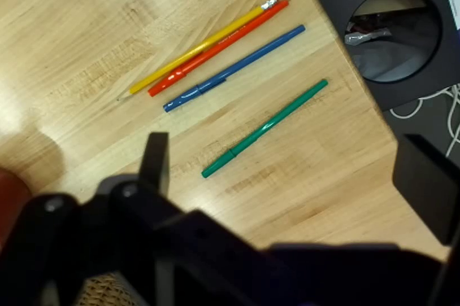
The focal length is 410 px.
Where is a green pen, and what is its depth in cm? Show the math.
Location: (293, 106)
Edge pixels: (202, 175), (327, 81)
Apparent span = sqrt((327 - 202)^2 + (175 - 81)^2) = 156 px
True span ≈ 15.4 cm
Distance = focal length * true span / apparent span = 410 * 15.4 / 156 = 40.5 cm
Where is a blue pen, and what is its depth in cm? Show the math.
Location: (215, 81)
Edge pixels: (165, 109), (305, 28)
Apparent span = sqrt((305 - 165)^2 + (109 - 28)^2) = 162 px
True span ≈ 15.1 cm
Distance = focal length * true span / apparent span = 410 * 15.1 / 162 = 38.2 cm
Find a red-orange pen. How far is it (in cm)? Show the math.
Location: (187, 66)
Edge pixels: (148, 93), (288, 0)
Apparent span = sqrt((288 - 148)^2 + (93 - 0)^2) = 168 px
True span ≈ 15.4 cm
Distance = focal length * true span / apparent span = 410 * 15.4 / 168 = 37.6 cm
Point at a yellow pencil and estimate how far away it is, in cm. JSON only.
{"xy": [253, 14], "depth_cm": 37.2}
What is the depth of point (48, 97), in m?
0.406
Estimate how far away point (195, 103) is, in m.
0.405
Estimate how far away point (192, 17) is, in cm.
37.8
